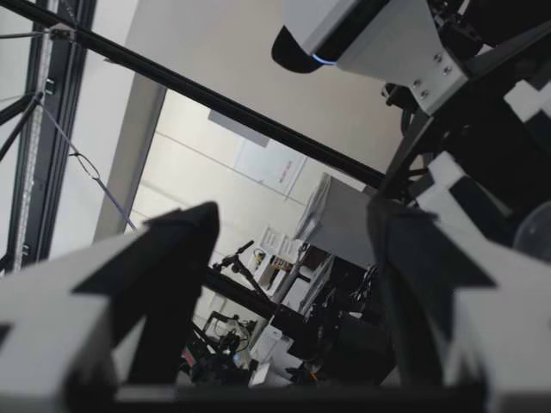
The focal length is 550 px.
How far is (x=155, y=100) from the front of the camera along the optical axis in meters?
4.047

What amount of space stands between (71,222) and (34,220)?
284mm

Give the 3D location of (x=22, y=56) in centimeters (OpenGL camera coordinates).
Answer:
(-168.7, 107.0, -369.4)

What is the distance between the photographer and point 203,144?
4.199 m

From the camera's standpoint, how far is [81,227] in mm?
4503

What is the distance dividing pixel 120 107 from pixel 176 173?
684 millimetres

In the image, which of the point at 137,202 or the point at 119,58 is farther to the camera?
the point at 137,202

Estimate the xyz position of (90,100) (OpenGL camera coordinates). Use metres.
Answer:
(-1.290, 0.812, -3.886)

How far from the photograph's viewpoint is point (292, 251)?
4445mm

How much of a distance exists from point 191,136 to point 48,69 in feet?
3.576

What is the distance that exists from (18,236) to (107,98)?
53.75 inches

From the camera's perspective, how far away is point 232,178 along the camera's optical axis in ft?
13.985

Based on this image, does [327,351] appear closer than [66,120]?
Yes

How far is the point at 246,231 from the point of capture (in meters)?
4.420

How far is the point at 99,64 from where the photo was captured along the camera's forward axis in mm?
3748

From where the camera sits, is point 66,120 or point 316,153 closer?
point 316,153

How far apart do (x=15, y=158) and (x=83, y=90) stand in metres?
0.746

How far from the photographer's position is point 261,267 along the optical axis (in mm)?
4555

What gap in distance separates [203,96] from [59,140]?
11.506 feet

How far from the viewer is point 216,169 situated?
4.252 metres

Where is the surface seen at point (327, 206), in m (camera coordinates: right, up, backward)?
(0.308, 0.043, -3.090)
